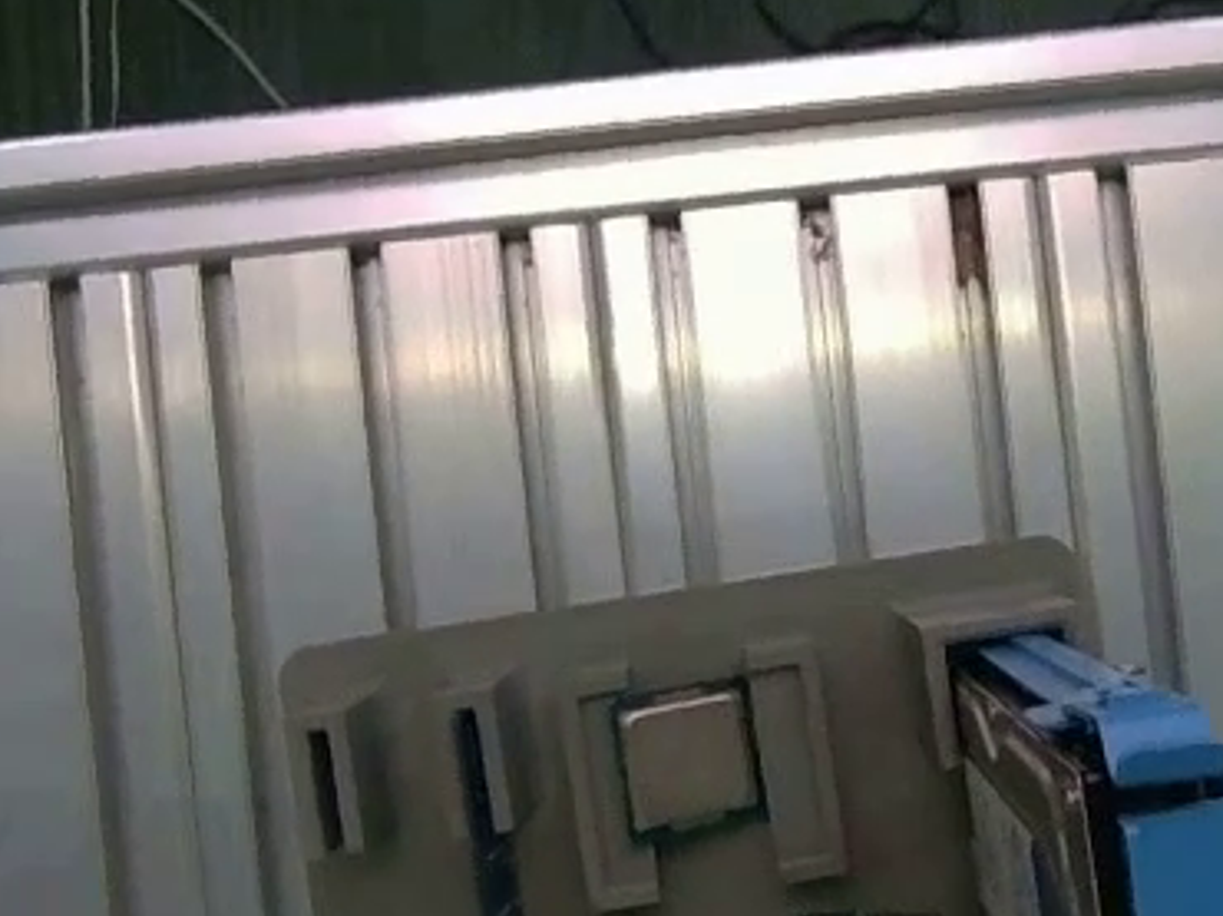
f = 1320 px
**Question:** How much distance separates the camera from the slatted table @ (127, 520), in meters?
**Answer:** Estimated at 0.344 m.

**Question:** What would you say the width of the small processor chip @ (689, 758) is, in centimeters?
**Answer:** It measures about 3.1 cm.

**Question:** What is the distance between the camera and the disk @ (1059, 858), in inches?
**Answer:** The disk @ (1059, 858) sits about 8.2 in away.

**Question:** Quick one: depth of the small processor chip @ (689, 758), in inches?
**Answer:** The depth is 12.9 in.

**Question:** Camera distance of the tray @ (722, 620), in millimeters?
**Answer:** I'd say 337 mm.

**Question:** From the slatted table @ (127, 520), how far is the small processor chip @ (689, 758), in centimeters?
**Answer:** About 16.1 cm apart.

